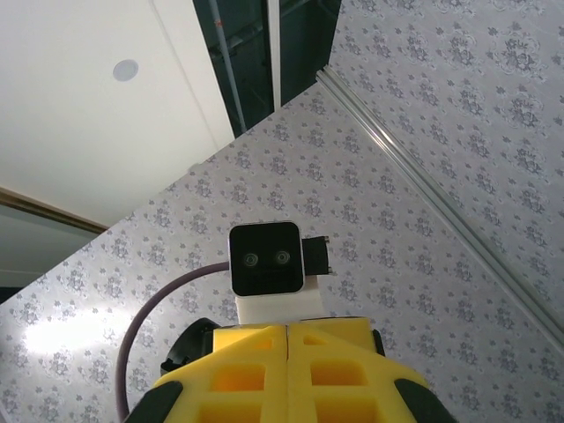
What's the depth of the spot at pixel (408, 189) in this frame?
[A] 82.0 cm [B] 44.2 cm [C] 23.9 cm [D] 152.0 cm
A
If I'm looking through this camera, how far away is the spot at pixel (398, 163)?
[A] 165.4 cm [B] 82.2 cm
B
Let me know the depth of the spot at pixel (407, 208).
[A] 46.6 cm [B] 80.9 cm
B
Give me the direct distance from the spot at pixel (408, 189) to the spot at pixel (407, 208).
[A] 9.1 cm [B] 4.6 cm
B
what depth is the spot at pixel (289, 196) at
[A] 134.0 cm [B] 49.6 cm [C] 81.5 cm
C
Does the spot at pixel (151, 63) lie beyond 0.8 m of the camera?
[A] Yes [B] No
A
